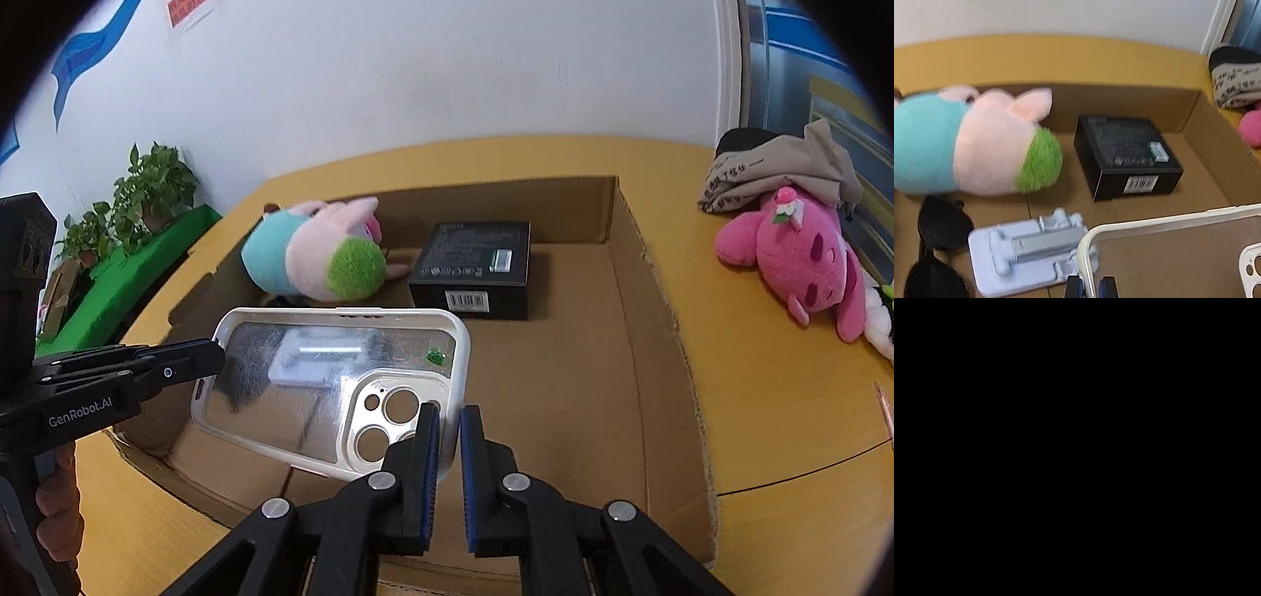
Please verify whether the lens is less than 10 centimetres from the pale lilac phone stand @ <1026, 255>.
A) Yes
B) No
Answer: B
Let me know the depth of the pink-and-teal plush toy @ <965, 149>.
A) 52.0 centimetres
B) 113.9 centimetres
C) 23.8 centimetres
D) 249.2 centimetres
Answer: C
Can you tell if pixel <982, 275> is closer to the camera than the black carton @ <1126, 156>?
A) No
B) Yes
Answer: B
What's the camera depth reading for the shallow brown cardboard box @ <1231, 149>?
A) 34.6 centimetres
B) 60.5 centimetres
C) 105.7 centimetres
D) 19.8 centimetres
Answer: A
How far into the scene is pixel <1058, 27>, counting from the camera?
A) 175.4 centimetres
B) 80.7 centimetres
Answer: B
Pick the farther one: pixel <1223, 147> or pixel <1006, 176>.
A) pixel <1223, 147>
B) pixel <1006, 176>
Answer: A
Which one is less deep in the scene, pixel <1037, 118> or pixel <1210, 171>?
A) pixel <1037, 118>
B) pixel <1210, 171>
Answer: A
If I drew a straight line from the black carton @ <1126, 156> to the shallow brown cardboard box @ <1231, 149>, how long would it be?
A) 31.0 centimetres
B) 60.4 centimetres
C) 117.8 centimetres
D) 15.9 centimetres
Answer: D
